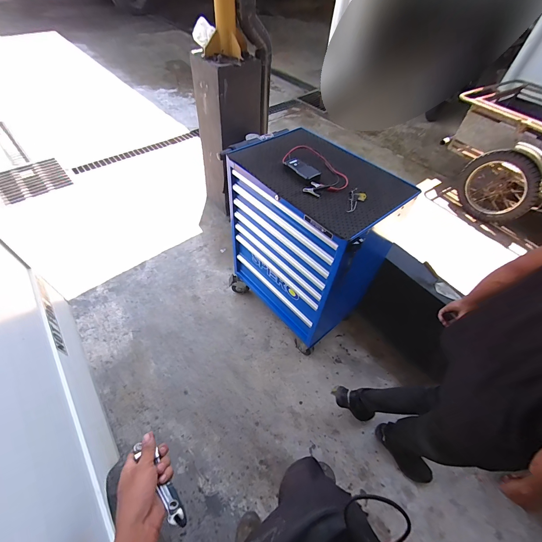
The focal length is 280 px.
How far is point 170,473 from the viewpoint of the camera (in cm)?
47.1

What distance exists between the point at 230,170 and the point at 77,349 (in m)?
0.957

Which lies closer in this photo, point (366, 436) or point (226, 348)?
point (366, 436)

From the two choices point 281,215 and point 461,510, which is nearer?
point 281,215

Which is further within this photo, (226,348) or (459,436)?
(226,348)

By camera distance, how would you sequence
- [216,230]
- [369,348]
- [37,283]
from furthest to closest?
[216,230] > [369,348] > [37,283]

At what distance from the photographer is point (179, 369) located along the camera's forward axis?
5.287 ft

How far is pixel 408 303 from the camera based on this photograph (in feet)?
5.112

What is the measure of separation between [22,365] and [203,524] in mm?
1080

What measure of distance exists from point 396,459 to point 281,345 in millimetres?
828

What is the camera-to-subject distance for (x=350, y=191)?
43.23 inches

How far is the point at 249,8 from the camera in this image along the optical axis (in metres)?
1.651

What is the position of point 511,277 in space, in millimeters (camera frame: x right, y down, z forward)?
(642, 18, 745)

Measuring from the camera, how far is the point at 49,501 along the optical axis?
0.476 m

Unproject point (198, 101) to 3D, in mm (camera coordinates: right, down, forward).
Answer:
(-531, -1238, 2046)

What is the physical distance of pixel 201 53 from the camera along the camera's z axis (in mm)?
1756

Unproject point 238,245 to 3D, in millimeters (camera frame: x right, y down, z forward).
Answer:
(-191, -148, 1635)

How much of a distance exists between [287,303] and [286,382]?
481 millimetres

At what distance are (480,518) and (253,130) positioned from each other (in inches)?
102.96

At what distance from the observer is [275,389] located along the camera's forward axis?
1.583m

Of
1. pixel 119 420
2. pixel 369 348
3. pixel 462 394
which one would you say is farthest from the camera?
pixel 369 348

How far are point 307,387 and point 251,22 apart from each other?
7.253 feet

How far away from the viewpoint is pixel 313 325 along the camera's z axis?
1.404 metres
